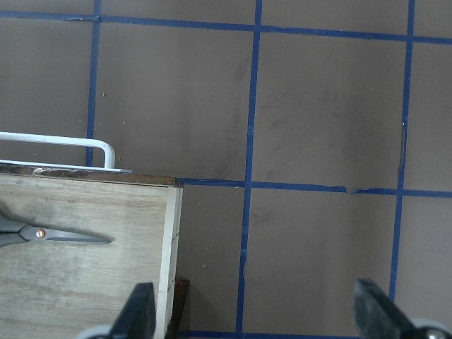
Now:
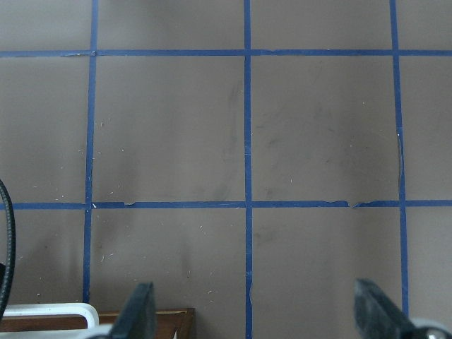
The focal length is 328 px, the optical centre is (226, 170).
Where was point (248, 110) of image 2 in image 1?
[253, 89]
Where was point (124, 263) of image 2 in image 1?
hidden
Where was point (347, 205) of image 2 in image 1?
[345, 190]
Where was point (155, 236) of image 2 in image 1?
hidden
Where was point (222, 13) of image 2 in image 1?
out of view
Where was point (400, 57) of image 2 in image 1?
[414, 44]
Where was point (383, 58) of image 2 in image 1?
[397, 44]
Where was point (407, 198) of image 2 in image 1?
[404, 187]
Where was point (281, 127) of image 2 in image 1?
[286, 108]
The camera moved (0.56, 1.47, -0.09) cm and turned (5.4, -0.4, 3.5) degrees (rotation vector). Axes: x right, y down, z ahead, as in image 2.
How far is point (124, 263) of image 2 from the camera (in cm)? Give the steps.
Match in image 1: hidden, so can't triangulate
Depth by eye: about 49.3 cm
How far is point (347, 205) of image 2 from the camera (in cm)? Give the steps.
Match in image 1: (345, 190)
Lens distortion: small
Without the rotation = (345, 190) rotated by (-5.4, 0.4, -3.5) degrees = (351, 214)
Disparity in y = 214 - 205 = 9 px, too small to triangulate
Depth by eye: about 50.3 cm
